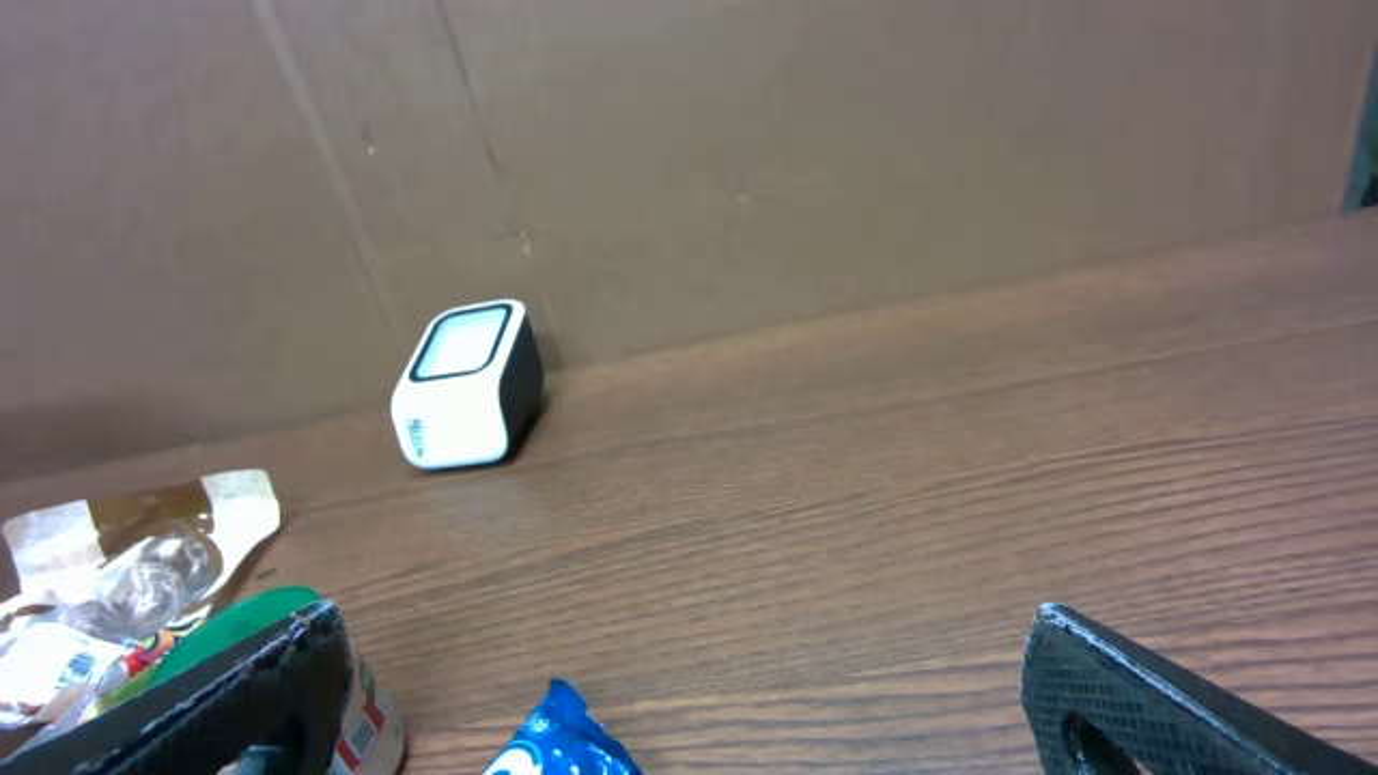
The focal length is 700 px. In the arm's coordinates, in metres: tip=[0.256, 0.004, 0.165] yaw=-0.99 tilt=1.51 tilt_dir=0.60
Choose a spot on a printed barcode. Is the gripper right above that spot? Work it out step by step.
Printed barcode: at (367, 733)
Where the gripper would land: below the image
Error right in the image ≈ -0.170 m
Error up in the image ≈ 0.114 m
Image right, in the arm's axes = (cos(yaw), sin(yaw)) = (cos(-0.99), sin(-0.99)) = (0.549, -0.836)
Image up, in the arm's axes = (-sin(yaw), cos(yaw)) = (0.836, 0.549)
Move = error right × image right + error up × image up = -0.170 × (0.549, -0.836) + 0.114 × (0.836, 0.549) = (0.002, 0.205) m
Target = tip + move = (0.256, 0.004) + (0.002, 0.205) = (0.258, 0.209) m
Length of the move = √(0.002² + 0.205²) = 0.205 m
Lined up (within 0.02 m)? 0.205 ≥ 0.02, so no
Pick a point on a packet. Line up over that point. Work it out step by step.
Packet: at (563, 743)
Where the gripper would land: below the image
Error right in the image ≈ -0.080 m
Error up in the image ≈ 0.093 m
Image right, in the arm's axes = (cos(yaw), sin(yaw)) = (cos(-0.99), sin(-0.99)) = (0.549, -0.836)
Image up, in the arm's axes = (-sin(yaw), cos(yaw)) = (0.836, 0.549)
Move = error right × image right + error up × image up = -0.080 × (0.549, -0.836) + 0.093 × (0.836, 0.549) = (0.034, 0.118) m
Target = tip + move = (0.256, 0.004) + (0.034, 0.118) = (0.290, 0.122) m
Length of the move = √(0.034² + 0.118²) = 0.123 m
Lined up already (within 0.02 m)? 0.123 ≥ 0.02, so no
